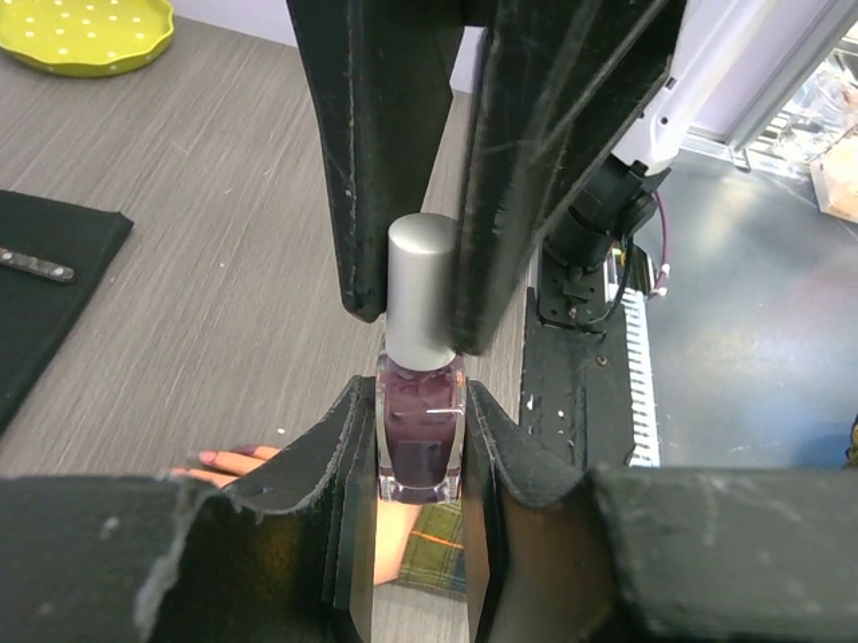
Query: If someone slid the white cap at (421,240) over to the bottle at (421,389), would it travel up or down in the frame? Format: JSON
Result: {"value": "down"}
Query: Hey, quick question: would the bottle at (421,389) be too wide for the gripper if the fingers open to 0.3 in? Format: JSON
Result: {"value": true}
